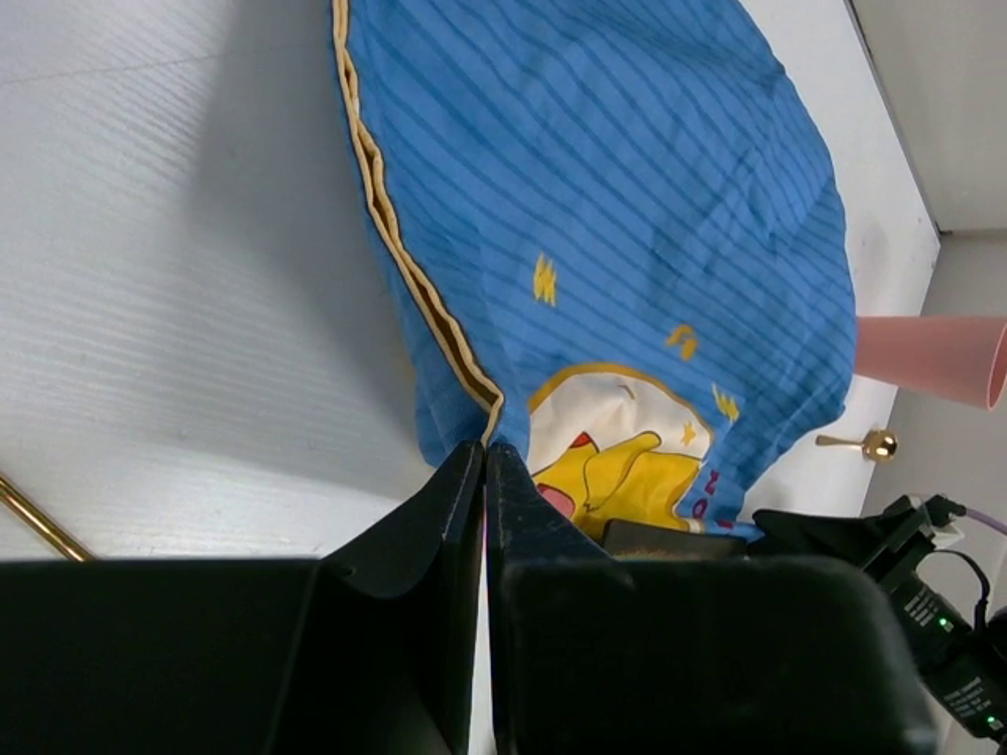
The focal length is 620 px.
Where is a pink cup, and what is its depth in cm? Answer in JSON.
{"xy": [949, 357], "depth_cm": 55.6}
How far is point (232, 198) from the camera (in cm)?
20.9
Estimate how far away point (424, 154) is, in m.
0.248
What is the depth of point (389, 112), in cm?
23.3
